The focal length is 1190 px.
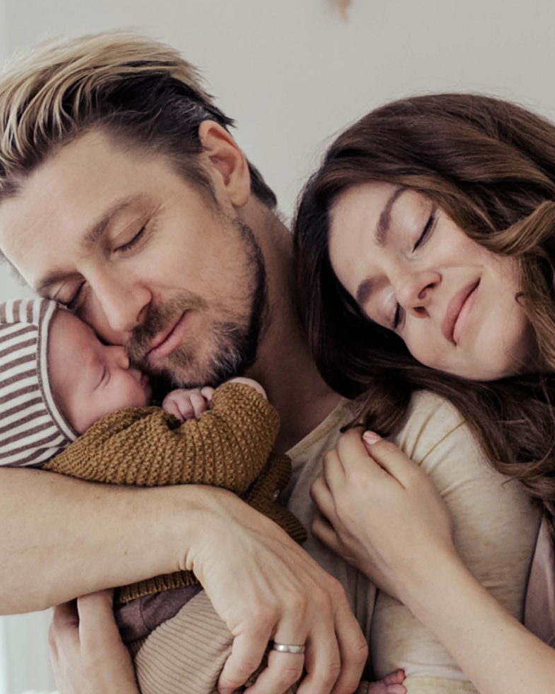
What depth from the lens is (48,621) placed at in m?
3.02

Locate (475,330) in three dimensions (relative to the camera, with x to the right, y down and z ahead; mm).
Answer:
(210, -18, 1261)

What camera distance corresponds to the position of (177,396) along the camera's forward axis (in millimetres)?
1409

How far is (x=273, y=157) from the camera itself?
3.36 meters

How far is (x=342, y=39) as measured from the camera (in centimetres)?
347

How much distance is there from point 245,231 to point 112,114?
8.2 inches

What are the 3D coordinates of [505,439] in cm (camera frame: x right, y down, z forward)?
(25, 10, 127)

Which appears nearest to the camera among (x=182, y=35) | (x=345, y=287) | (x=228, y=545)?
(x=228, y=545)

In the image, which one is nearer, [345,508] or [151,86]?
[345,508]

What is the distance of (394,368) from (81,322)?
375 mm

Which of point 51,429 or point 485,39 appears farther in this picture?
point 485,39

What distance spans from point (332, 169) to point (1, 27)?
1.71 meters

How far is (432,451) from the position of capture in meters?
1.30

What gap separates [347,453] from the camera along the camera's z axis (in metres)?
1.31

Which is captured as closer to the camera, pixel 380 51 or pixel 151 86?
pixel 151 86

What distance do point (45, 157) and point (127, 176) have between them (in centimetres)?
10

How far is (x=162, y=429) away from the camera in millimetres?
1304

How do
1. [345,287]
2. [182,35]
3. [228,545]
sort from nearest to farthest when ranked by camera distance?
[228,545], [345,287], [182,35]

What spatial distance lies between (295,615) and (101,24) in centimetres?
221

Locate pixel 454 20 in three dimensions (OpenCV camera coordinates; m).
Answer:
(0.53, -0.97, 3.64)

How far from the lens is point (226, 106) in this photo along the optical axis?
10.8 ft

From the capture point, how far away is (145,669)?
4.08 ft

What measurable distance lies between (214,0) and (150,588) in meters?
2.28
